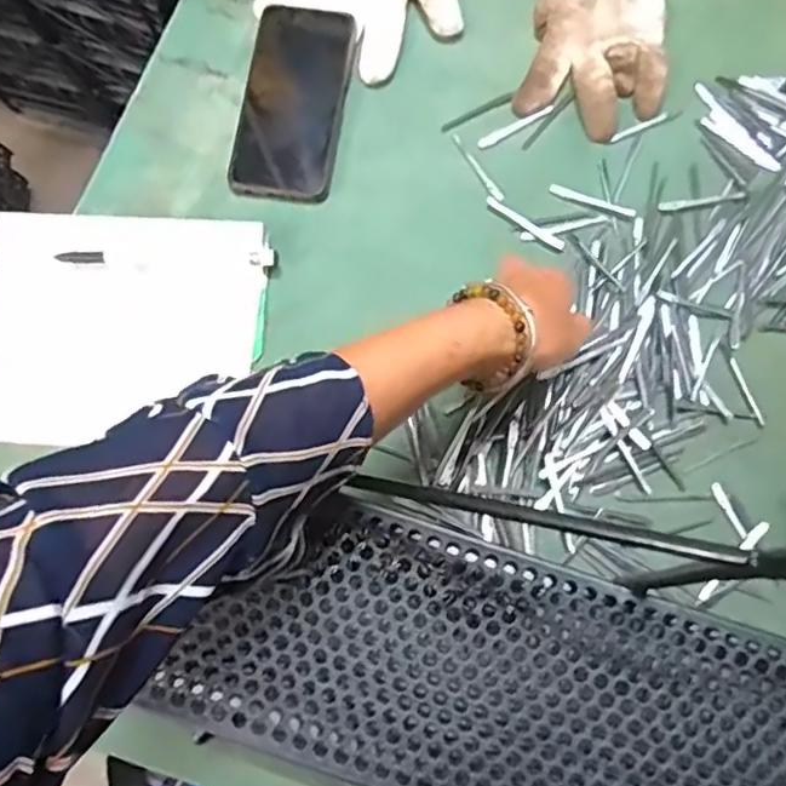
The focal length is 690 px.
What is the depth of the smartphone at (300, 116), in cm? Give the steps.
Edge pixels: (311, 9), (275, 199)
Physical span across the line of sight ≈ 14.9 cm
Span in the image = √((311 - 275)² + (199 - 9)²) = 193 px
Distance from the camera = focal length · physical span / span in the image = 690 · 14.9 / 193 = 53.3 cm
